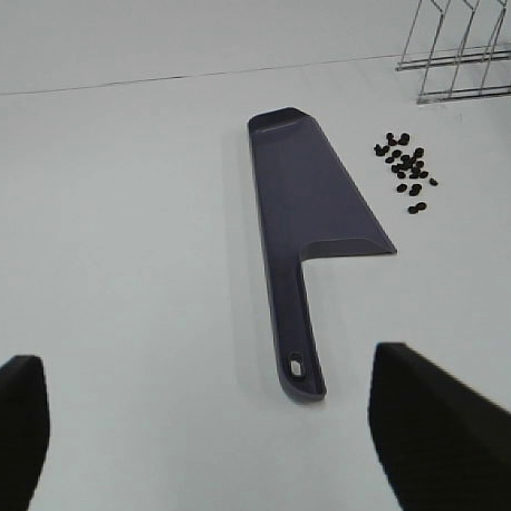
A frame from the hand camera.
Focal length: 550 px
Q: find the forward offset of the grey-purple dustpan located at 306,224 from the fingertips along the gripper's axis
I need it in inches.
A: 13.6 inches
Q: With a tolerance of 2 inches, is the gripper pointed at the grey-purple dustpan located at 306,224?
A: no
